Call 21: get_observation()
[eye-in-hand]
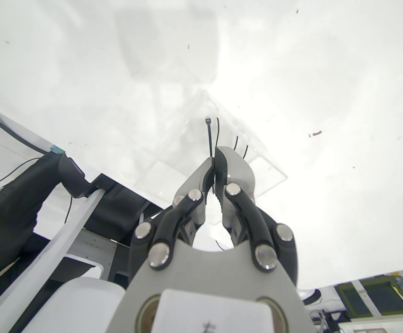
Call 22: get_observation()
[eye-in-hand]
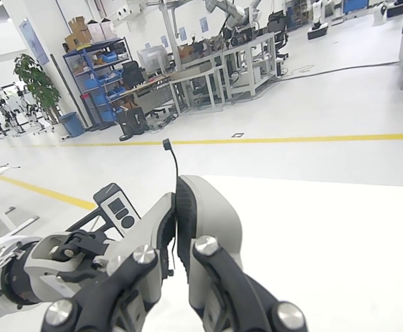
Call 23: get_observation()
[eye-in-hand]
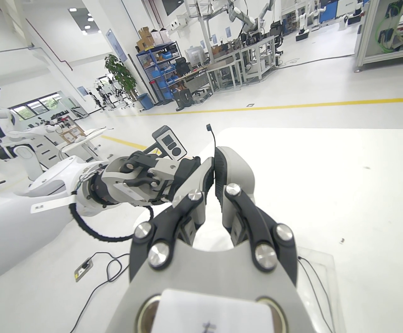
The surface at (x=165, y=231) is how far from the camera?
6.6 cm.
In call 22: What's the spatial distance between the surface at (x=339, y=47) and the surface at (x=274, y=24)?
130.6 cm.
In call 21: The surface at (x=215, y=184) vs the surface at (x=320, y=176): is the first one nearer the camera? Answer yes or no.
Yes.
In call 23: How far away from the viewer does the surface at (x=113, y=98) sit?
579.5 cm.
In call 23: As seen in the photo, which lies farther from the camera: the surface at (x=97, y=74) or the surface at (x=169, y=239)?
The surface at (x=97, y=74).
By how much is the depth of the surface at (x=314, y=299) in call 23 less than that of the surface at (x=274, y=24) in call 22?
464.0 cm.
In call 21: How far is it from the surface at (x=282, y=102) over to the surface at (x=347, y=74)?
5.2 cm.
